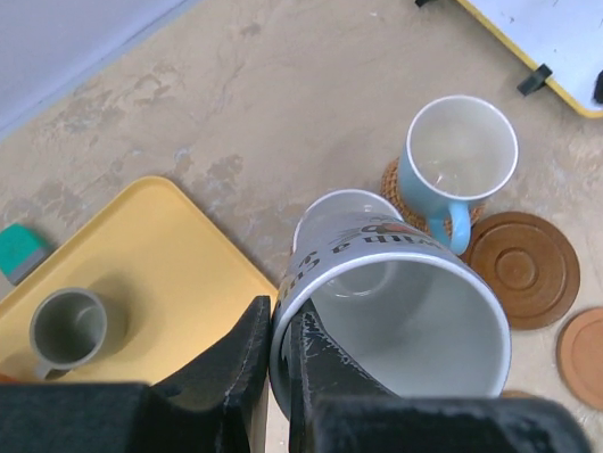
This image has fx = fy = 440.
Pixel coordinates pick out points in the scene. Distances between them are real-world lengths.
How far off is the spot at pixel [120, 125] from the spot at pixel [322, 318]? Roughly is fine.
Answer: 37 cm
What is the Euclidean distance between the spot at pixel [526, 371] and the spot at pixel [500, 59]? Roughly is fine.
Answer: 31 cm
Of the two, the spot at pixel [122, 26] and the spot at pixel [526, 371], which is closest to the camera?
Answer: the spot at pixel [526, 371]
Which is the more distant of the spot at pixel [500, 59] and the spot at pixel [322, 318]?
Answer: the spot at pixel [500, 59]
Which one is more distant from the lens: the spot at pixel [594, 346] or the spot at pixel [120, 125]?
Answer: the spot at pixel [120, 125]
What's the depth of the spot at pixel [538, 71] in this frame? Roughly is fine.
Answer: 42 cm
